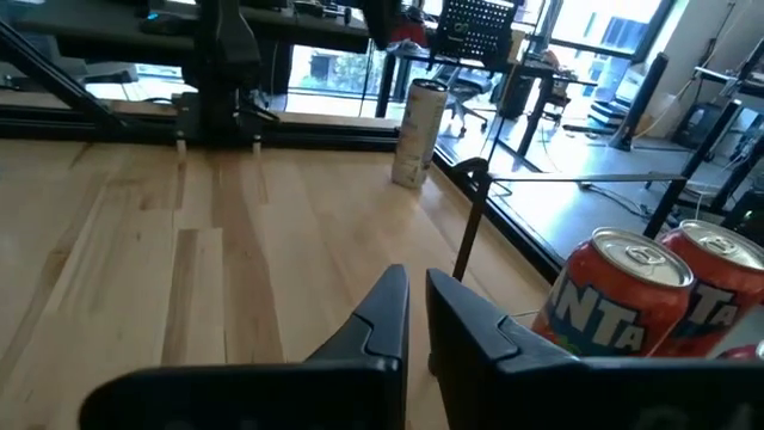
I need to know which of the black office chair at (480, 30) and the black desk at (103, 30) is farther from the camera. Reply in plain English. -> Of the black office chair at (480, 30) and the black desk at (103, 30), the more remote from the camera is the black office chair.
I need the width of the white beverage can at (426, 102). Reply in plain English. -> The estimated width of the white beverage can at (426, 102) is 5.5 centimetres.
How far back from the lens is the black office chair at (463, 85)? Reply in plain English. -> The black office chair at (463, 85) is at a depth of 365.8 centimetres.
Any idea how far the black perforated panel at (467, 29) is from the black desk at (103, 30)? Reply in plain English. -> The vector from the black perforated panel at (467, 29) to the black desk at (103, 30) has a length of 199.0 centimetres.
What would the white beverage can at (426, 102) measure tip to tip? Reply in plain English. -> The estimate for the length of the white beverage can at (426, 102) is 16.0 centimetres.
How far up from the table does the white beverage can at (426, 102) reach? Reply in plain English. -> In this pose, the height of the white beverage can at (426, 102) is 15.2 centimetres.
